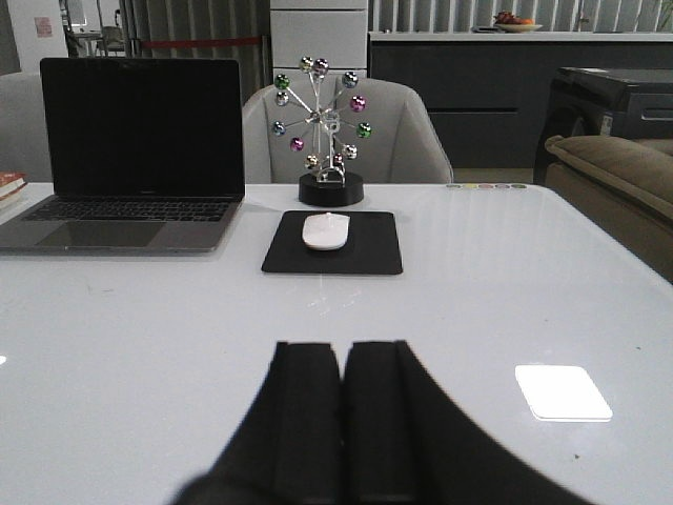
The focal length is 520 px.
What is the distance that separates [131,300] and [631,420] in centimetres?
45.7

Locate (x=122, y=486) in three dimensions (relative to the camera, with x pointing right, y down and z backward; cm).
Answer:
(-13.1, 15.3, -32.5)

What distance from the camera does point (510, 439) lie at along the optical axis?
36.2cm

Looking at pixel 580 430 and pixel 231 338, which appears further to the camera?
pixel 231 338

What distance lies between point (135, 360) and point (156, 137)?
1.492 ft

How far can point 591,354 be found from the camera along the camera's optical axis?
1.489ft

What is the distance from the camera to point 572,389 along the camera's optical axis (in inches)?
16.13

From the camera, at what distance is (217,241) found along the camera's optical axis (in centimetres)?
65.7

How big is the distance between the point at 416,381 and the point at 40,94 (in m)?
1.290

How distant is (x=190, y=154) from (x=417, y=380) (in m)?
0.762

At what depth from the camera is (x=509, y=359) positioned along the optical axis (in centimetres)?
44.6

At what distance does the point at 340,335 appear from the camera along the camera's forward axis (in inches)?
18.86

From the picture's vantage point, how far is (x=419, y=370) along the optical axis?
102mm

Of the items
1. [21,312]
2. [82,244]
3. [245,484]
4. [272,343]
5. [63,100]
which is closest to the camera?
[245,484]

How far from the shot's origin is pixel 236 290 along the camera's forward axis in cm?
55.4

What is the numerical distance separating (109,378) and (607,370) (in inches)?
16.04

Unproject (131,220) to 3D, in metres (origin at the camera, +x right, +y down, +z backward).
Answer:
(-0.278, -0.028, -0.720)

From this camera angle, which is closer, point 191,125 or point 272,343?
point 272,343

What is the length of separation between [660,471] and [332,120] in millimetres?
594

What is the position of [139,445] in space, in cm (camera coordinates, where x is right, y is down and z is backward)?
(-13.2, 14.0, -35.5)

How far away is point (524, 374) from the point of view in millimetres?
428

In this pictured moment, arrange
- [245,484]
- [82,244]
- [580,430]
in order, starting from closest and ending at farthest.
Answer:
[245,484], [580,430], [82,244]
